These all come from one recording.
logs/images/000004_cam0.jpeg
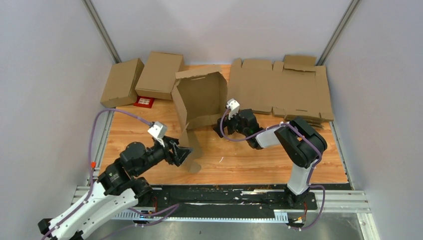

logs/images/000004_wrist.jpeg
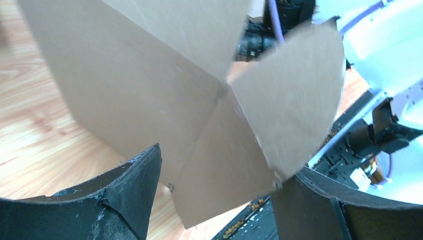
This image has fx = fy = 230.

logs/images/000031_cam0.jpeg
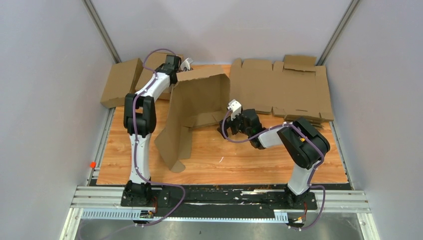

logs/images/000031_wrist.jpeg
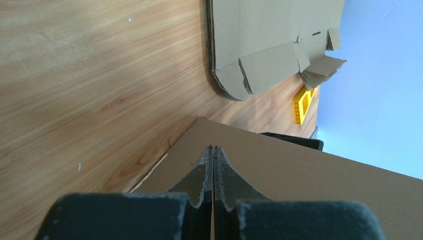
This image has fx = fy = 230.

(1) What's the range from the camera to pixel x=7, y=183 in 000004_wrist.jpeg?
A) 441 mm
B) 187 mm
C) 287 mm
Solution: C)
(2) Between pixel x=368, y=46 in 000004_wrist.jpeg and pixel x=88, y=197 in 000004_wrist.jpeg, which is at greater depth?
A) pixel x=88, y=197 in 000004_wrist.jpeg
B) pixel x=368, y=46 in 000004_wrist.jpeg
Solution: B)
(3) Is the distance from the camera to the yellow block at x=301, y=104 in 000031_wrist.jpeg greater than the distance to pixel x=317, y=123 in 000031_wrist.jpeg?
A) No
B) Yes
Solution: A)
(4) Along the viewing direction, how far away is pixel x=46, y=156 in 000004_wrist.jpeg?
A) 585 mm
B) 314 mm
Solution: B)
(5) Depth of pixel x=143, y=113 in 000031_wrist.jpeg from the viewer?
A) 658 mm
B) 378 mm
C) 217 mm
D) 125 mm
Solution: C)
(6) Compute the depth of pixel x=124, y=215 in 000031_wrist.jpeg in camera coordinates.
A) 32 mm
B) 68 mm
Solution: A)
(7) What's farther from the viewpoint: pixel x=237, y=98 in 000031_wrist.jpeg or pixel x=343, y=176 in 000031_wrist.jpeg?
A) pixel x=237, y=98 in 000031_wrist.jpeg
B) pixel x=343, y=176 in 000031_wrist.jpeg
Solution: A)
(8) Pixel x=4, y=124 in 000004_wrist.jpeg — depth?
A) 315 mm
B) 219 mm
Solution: A)
